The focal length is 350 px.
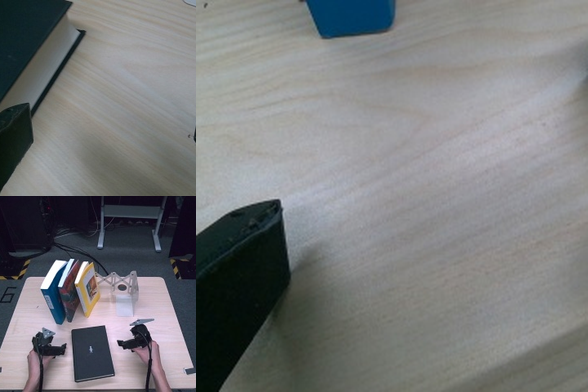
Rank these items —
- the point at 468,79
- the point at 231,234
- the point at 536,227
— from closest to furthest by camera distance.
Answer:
the point at 231,234 < the point at 536,227 < the point at 468,79

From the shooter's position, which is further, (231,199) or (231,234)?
(231,199)

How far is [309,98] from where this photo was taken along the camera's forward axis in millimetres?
124

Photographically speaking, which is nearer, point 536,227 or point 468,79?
point 536,227

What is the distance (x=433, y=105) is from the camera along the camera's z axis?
0.12m

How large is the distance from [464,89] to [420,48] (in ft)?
0.08

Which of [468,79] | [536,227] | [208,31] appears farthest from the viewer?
[208,31]

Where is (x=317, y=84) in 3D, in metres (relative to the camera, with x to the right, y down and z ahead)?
(-0.025, -0.039, 0.126)

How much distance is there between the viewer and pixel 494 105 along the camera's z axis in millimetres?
115

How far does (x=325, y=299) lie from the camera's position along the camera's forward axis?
95mm

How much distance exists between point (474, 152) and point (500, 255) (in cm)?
3.3

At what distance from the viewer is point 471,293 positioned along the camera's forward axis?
91mm

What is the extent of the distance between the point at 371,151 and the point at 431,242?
3.5 cm

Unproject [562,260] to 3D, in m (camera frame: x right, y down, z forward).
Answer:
(0.046, 0.018, 0.092)

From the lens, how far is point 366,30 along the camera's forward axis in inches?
5.23

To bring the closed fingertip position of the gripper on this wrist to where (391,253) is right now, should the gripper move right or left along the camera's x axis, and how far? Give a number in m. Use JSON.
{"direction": "left", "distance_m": 0.022}

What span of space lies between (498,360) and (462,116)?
0.239ft

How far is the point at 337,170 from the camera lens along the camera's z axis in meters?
0.11

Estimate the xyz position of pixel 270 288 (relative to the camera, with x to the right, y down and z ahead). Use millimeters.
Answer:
(-27, 20, 81)

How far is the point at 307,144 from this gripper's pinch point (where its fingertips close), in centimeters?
5.4

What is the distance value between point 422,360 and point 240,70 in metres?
0.11

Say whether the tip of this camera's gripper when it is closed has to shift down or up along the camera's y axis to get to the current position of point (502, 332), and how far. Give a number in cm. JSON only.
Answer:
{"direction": "down", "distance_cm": 2.8}

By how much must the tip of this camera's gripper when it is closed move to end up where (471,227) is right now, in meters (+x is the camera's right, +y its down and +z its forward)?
(0.000, 0.002, -0.013)

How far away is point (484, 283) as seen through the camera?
0.300 ft

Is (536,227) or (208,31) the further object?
(208,31)

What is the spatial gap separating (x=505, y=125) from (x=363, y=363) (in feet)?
0.27

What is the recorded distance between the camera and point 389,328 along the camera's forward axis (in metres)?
0.09
